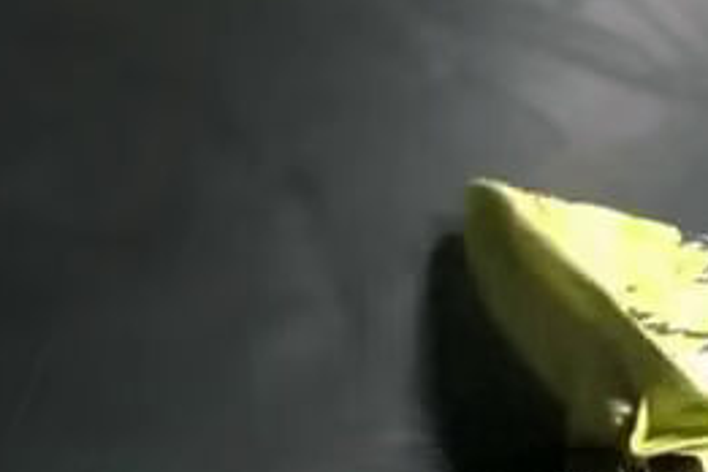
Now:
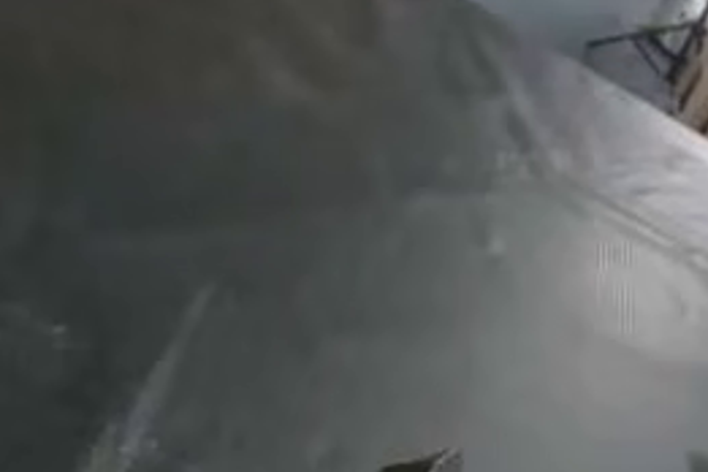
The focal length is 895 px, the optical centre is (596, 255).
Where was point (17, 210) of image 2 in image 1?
[331, 276]
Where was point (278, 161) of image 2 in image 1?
[488, 142]
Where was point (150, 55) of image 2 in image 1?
[323, 51]
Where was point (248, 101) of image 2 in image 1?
[428, 78]
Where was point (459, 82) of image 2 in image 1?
out of view
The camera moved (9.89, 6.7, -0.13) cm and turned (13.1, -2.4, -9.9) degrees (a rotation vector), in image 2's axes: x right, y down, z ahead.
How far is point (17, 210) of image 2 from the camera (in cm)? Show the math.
Same point in image 1: (331, 276)
Lens distortion: small
Corrected for the turn = (331, 276) rotated by (-13.1, 2.4, 9.9) degrees = (347, 439)
Disparity in x = 347 - 17 = 330 px
Pixels from centre = 347 - 596 = -249 px
Depth = (focal length * move right - pixels from centre * move ahead) / disparity = (895 * 9.89 - (-249) * (-0.13)) / 330 = (8851.55 - 32.37) / 330 = 8819.18 / 330 = 26.7 cm
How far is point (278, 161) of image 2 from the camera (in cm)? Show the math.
Same point in image 1: (488, 142)
Lens distortion: small
Corrected for the turn = (488, 142) rotated by (-13.1, 2.4, 9.9) degrees = (529, 333)
Disparity in x = 529 - 278 = 251 px
Pixels from centre = 529 - 596 = -67 px
Depth = (focal length * move right - pixels from centre * move ahead) / disparity = (895 * 9.89 - (-67) * (-0.13)) / 251 = (8851.55 - 8.71) / 251 = 8842.84 / 251 = 35.2 cm
